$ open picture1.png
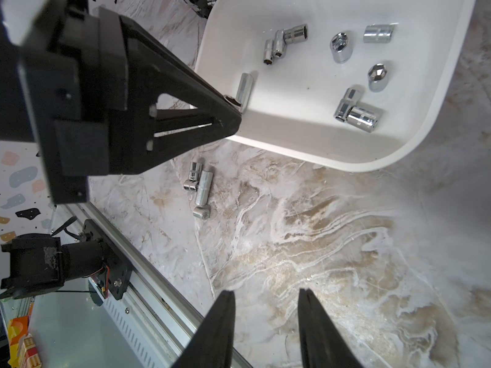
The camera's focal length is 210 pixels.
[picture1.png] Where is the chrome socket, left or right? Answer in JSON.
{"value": "right"}

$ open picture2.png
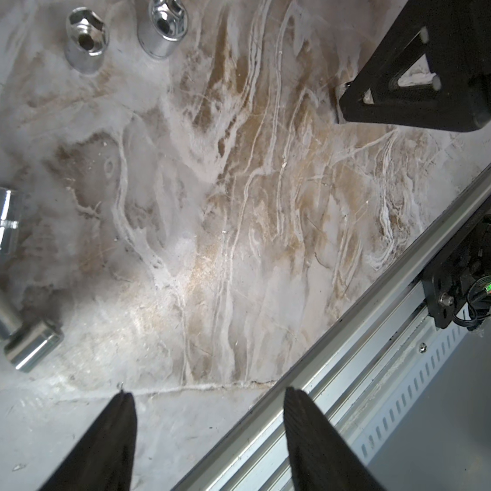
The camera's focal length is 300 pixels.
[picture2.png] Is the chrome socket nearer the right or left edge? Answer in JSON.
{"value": "left"}

